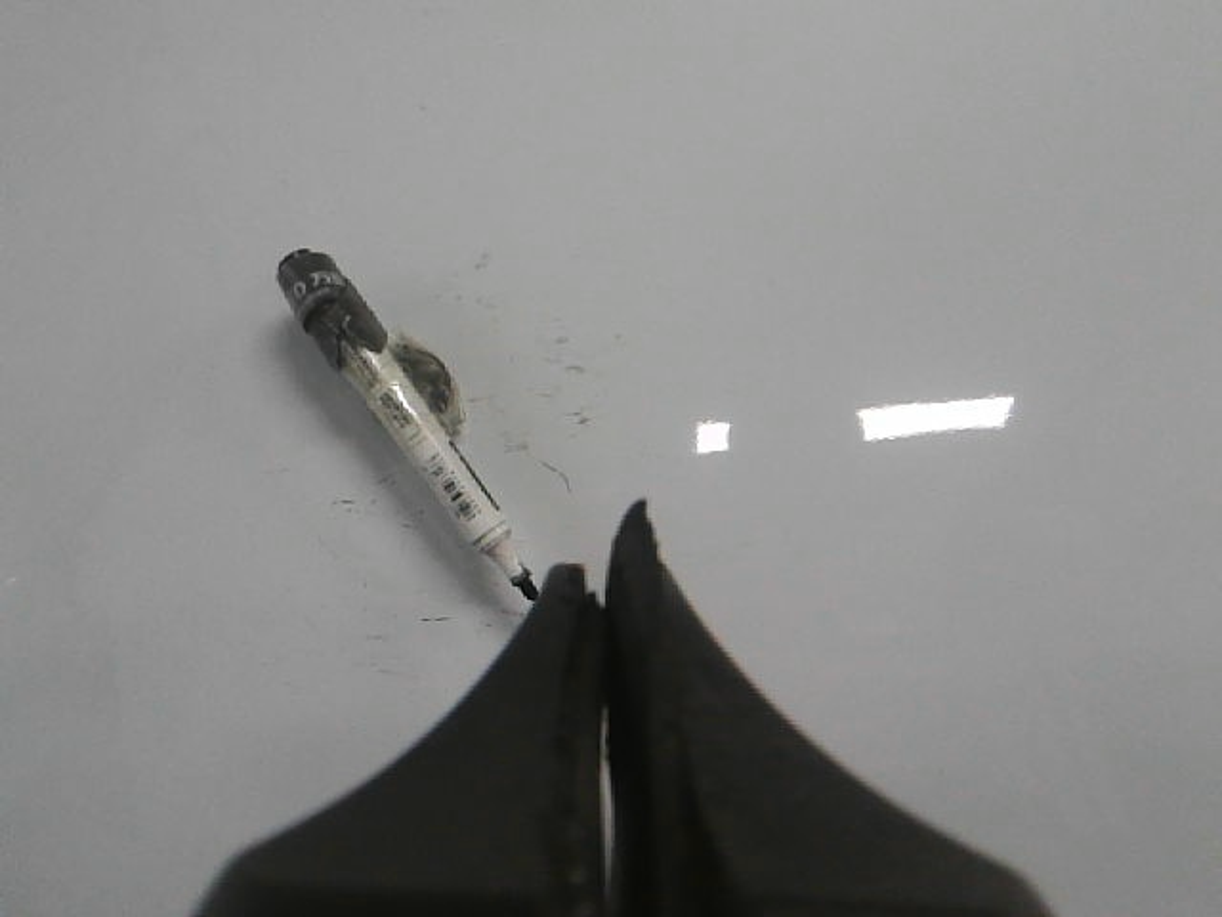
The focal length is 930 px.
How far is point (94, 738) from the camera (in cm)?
31.7
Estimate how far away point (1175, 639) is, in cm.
31.3
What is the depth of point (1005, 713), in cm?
31.2
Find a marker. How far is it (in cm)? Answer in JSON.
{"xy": [405, 428], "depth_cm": 30.2}
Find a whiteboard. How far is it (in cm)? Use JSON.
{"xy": [955, 191], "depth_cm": 33.4}
